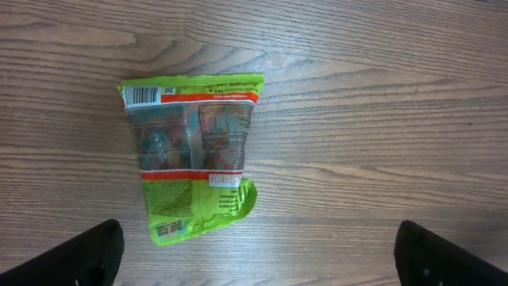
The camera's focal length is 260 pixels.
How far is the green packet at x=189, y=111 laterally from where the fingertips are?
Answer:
left: 61 millimetres
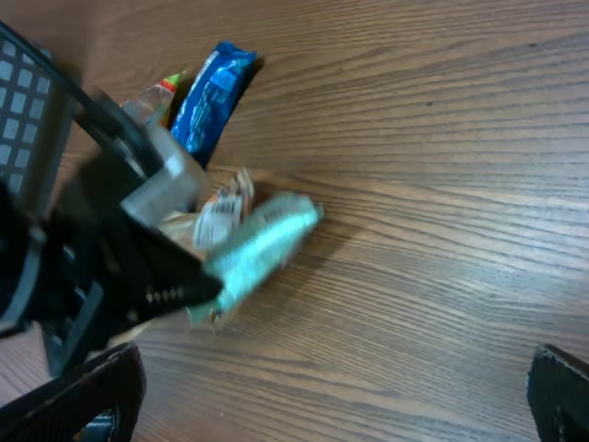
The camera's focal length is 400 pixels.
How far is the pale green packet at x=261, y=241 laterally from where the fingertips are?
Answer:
left: 52 millimetres
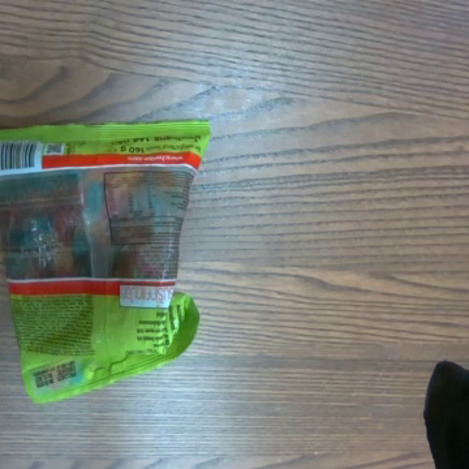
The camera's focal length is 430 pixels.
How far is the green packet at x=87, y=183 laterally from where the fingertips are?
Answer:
left: 62 millimetres
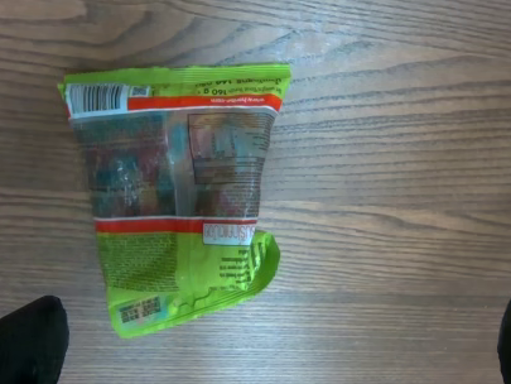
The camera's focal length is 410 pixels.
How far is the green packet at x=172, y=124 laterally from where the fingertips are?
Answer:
left: 62 millimetres
